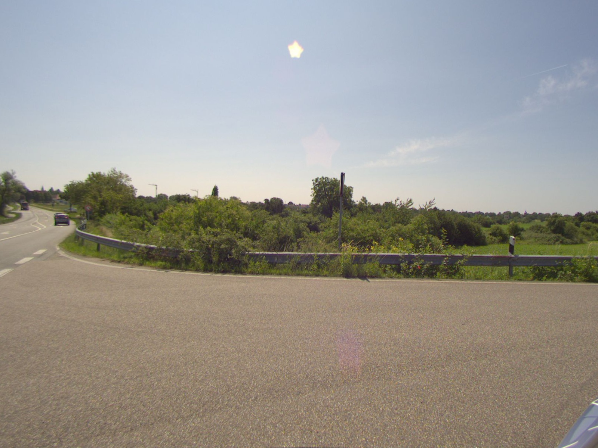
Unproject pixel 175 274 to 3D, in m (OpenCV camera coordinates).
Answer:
(-3.16, 1.24, 9.59)

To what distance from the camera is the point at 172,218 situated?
650 inches

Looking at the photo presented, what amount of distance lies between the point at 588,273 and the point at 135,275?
39.2 feet

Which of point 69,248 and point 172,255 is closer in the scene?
point 172,255

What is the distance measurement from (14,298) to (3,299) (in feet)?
0.52

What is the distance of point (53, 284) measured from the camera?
26.5 ft

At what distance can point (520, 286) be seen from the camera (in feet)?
27.3

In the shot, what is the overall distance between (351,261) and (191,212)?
29.6 ft

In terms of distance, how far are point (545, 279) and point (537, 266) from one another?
89 cm

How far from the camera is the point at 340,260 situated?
32.0 feet

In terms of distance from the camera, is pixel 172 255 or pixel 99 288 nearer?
pixel 99 288

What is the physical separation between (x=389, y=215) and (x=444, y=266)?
55381 mm

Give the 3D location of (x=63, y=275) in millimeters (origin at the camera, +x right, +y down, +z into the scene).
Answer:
(-5907, 1247, 9435)

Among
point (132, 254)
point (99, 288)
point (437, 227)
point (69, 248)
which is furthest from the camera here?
point (437, 227)

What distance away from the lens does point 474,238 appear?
3114 inches

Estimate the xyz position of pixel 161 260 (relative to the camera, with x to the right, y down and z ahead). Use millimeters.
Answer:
(-4215, 1087, 11467)

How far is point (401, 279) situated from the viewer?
354 inches

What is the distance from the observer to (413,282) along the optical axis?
8693 millimetres

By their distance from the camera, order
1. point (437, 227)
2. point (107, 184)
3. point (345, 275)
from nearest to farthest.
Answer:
point (345, 275)
point (107, 184)
point (437, 227)

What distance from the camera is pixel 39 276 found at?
9228 millimetres

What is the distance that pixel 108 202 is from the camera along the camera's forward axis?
53.1 metres

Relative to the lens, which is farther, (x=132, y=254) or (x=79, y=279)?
(x=132, y=254)

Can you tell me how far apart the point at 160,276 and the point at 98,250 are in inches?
302
